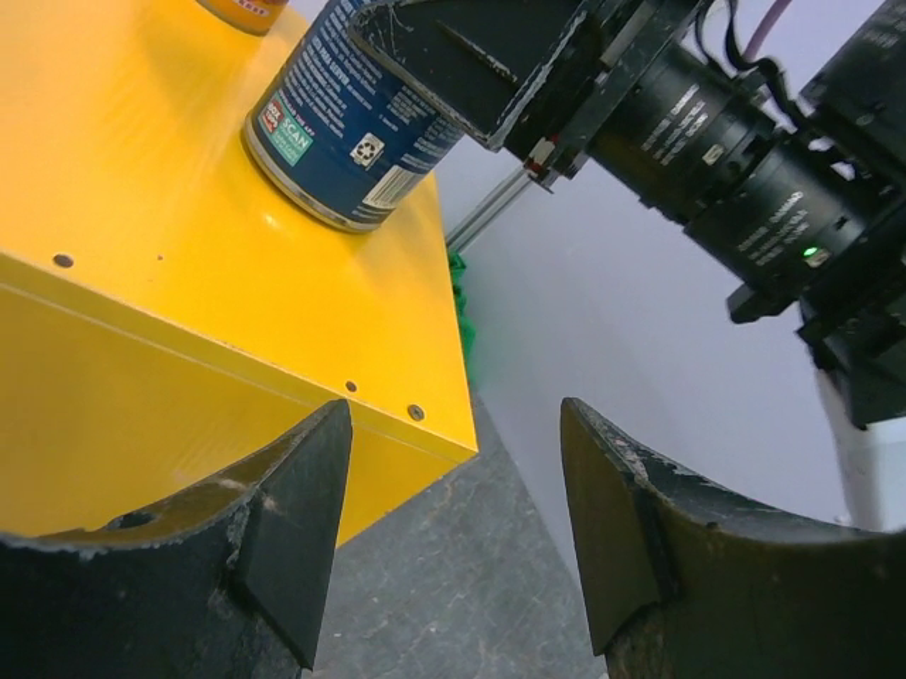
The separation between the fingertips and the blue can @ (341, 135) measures 14.8 centimetres.
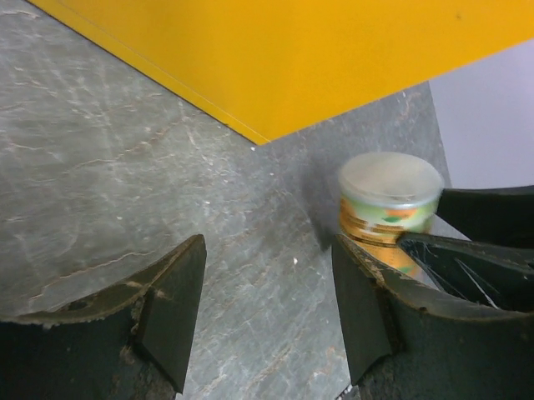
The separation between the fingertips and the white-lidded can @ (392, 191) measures 12.1 centimetres.
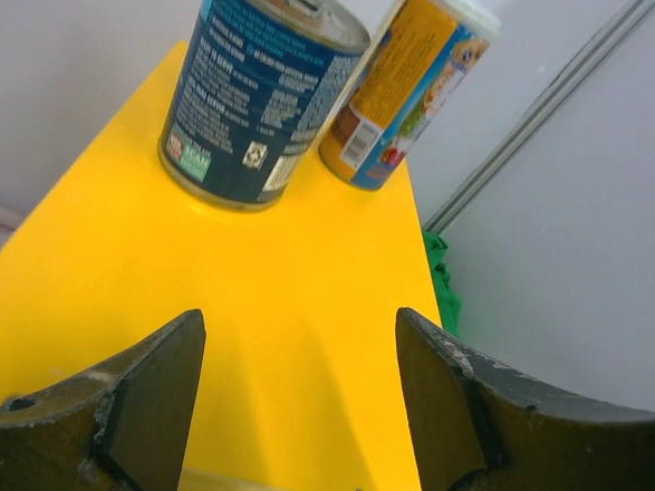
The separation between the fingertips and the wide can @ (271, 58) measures 12.2 centimetres.
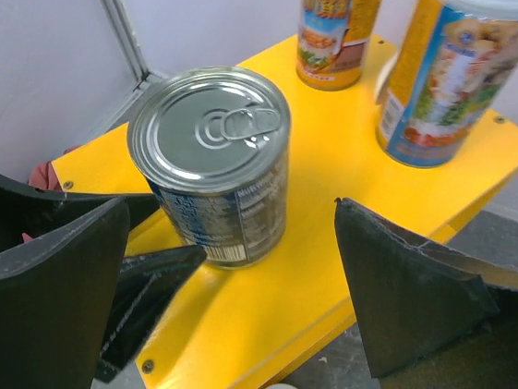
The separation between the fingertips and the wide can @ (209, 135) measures 4.9 centimetres.
